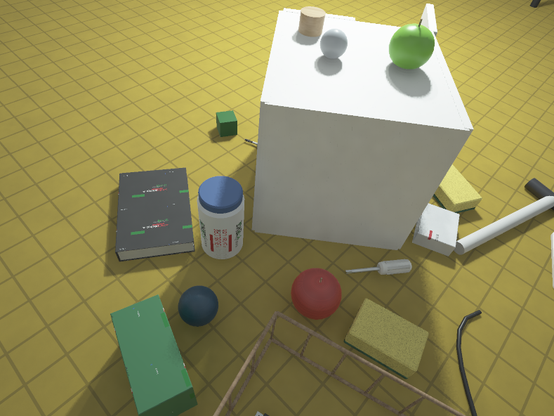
sensor-to-screwdriver at 386,268 distance: 0.61 m.
which farther the spot at 339,192 vs the sponge at 456,192: The sponge at 456,192.
depth of the ball at 198,306: 0.50 m.
measured distance the screwdriver at 386,268 to the sponge at 456,192: 0.24 m.
true distance the cylinder at 311,21 to the ball at 198,306: 0.45 m.
the cylinder at 311,21 z distance from camera: 0.57 m.
straight-line distance the spot at 191,315 to the spot at 339,192: 0.28 m.
the spot at 217,196 range from camera: 0.53 m.
